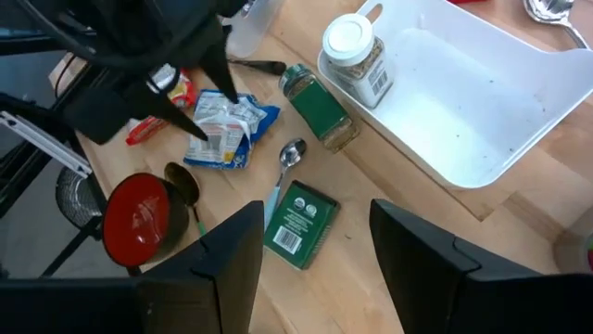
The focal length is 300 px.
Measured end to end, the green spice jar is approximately 11.1 cm.
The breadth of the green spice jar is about 3.9 cm.
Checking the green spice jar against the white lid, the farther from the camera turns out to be the green spice jar.
